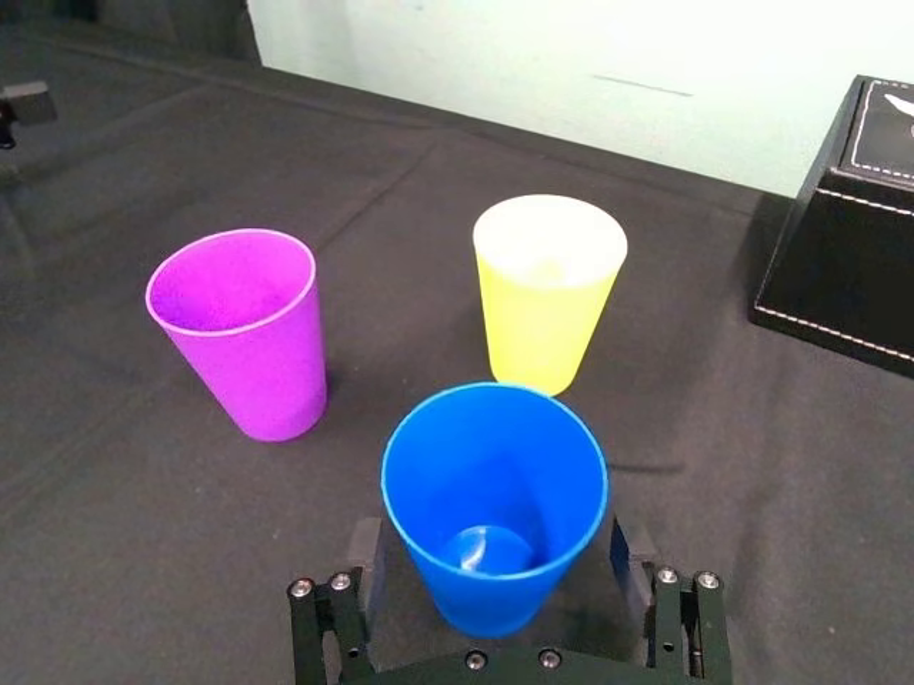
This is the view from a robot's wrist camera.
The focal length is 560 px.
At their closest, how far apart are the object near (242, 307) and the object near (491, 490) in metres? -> 0.065 metres
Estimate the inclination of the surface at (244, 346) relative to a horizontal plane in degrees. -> 83°
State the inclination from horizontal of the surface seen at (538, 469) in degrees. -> 84°
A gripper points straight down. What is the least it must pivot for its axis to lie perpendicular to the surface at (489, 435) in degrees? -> 83°
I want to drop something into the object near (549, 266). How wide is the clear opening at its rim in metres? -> 0.059 metres
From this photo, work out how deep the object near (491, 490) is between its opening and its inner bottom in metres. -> 0.079 metres
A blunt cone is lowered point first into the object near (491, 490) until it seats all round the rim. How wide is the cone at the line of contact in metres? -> 0.060 metres
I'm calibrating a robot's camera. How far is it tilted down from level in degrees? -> 46°
